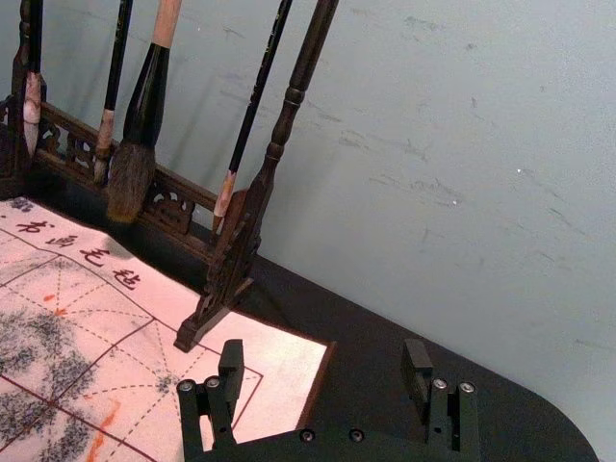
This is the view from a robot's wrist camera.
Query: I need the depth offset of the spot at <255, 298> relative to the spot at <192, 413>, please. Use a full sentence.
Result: Depth-wise, the spot at <255, 298> exceeds the spot at <192, 413> by 0.247 meters.
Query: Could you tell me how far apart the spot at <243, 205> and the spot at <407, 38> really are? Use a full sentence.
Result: Between the spot at <243, 205> and the spot at <407, 38>, the distance is 0.213 meters.
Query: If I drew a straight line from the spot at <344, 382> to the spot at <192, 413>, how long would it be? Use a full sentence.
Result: distance from the spot at <344, 382> to the spot at <192, 413> is roughly 0.217 meters
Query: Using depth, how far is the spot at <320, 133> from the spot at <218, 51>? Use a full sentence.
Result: Measured point to point, the spot at <320, 133> and the spot at <218, 51> are 0.138 meters apart.
